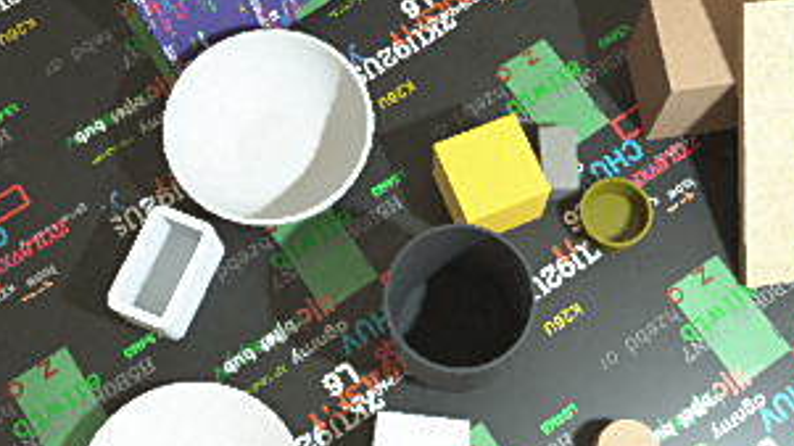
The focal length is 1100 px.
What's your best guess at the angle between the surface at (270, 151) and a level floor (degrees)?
0
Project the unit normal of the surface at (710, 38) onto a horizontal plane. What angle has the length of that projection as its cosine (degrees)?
90
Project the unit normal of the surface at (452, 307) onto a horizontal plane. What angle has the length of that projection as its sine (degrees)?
0
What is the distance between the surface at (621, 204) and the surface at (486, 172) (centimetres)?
11
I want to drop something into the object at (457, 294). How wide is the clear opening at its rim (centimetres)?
9
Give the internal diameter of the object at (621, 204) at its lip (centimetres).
4
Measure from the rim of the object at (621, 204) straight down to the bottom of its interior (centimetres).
2
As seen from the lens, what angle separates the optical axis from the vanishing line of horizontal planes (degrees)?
73
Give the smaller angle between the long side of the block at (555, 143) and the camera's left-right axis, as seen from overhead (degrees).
88
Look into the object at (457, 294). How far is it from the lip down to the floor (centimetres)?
10
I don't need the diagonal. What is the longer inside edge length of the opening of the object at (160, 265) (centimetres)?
6
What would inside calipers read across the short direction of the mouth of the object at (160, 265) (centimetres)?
3
